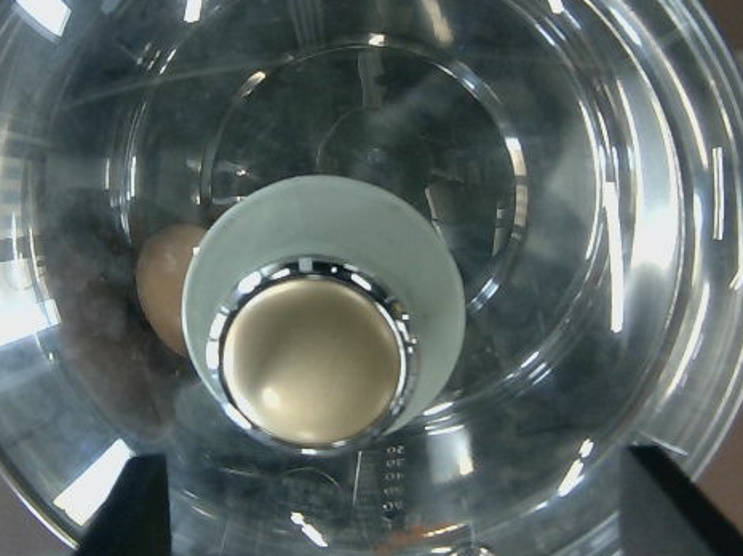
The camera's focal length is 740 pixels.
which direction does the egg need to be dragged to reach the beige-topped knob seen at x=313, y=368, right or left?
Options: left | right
right

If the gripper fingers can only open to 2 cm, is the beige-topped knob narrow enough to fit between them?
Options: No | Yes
No

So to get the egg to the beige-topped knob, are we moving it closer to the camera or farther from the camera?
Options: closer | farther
closer

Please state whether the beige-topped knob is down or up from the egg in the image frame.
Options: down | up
down

